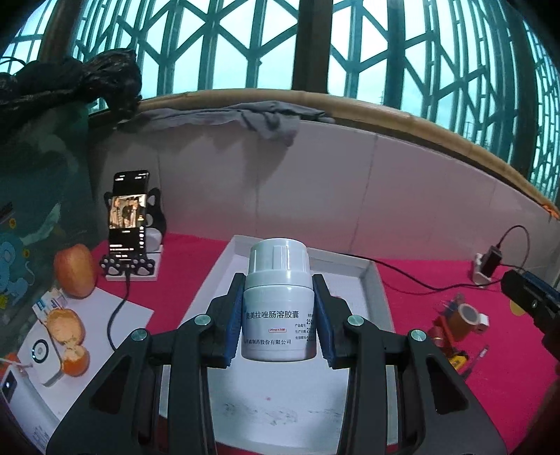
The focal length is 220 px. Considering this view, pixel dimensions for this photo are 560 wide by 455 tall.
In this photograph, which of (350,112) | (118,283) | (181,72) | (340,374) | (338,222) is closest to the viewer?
(340,374)

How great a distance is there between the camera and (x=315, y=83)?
370 millimetres

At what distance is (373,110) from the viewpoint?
0.321 m

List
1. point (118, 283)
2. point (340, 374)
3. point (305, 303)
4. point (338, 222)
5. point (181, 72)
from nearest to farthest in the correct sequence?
1. point (305, 303)
2. point (340, 374)
3. point (118, 283)
4. point (338, 222)
5. point (181, 72)

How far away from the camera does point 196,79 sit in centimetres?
45.7

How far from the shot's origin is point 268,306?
0.087 metres

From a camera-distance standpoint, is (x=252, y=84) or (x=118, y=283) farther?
(x=252, y=84)

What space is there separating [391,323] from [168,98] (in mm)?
518

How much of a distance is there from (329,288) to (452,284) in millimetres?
310

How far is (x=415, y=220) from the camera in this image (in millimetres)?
386

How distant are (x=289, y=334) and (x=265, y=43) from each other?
2.062ft

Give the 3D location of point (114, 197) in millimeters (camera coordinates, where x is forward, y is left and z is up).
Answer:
(293, 281, 55)

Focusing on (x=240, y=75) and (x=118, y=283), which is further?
(x=240, y=75)

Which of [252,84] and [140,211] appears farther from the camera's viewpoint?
[252,84]

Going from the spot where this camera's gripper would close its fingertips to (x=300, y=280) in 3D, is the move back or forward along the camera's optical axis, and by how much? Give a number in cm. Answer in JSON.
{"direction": "back", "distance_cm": 3.6}

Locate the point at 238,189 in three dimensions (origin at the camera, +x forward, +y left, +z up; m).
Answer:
(0.375, 0.067, 0.071)

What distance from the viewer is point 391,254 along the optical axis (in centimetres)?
42.8

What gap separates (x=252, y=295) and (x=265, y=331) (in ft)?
0.057

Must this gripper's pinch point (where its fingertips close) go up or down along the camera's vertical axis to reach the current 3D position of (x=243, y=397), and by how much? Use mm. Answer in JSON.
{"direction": "down", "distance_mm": 146}

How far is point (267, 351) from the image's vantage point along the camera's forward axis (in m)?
0.081

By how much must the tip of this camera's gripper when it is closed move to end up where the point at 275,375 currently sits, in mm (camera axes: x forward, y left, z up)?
(76, 1, -133)

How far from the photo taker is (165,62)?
1.390ft

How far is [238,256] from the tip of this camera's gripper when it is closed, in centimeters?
26.3

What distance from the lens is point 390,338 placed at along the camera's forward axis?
6.7 centimetres

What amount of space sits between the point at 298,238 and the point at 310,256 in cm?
5.9

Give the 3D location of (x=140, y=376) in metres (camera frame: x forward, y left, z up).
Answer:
(0.045, 0.042, -0.045)

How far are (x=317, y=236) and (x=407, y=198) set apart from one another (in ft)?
0.651
